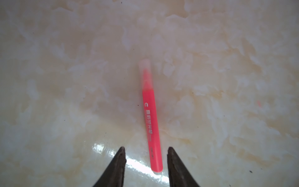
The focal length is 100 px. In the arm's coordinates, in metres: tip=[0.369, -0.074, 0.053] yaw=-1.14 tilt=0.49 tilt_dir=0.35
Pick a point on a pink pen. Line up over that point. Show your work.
Pink pen: pixel (151, 129)
Where the gripper would land: (143, 135)
Error right in the picture ≈ 0.010 m
Error up in the picture ≈ 0.011 m
Picture right, in the arm's axes = (cos(yaw), sin(yaw)) = (cos(-1.14), sin(-1.14)) = (0.418, -0.909)
Picture up, in the arm's axes = (-sin(yaw), cos(yaw)) = (0.909, 0.418)
Move = error right × picture right + error up × picture up = 0.010 × (0.418, -0.909) + 0.011 × (0.909, 0.418) = (0.014, -0.004) m
New position = tip + move = (0.369, -0.074) + (0.014, -0.004) = (0.383, -0.078) m
Distance to move = √(0.014² + (-0.004)²) = 0.015 m
Already lined up (within 0.02 m)? 0.015 < 0.02, so yes
